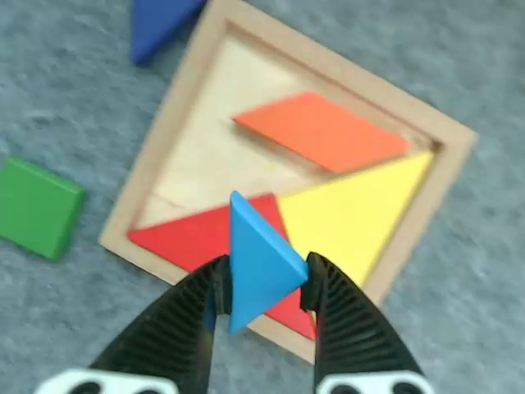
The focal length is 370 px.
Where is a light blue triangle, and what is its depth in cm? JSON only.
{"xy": [255, 256], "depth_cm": 11.2}
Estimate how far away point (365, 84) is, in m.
0.153
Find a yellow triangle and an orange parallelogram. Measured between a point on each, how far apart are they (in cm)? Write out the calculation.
Yellow triangle: at (353, 216), depth ~ 15.7 cm
Orange parallelogram: at (322, 130), depth ~ 15.4 cm
Gap in the image plane ~ 3.8 cm
Depth gap = 15.7 - 15.4 = 0.3 cm
Distance = sqrt(gap in the image plane**2 + depth gap**2) = sqrt(3.8**2 + 0.3**2) = 3.8 cm
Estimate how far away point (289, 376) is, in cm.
17.6
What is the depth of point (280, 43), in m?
0.153
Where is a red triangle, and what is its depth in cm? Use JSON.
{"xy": [184, 235], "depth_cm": 16.2}
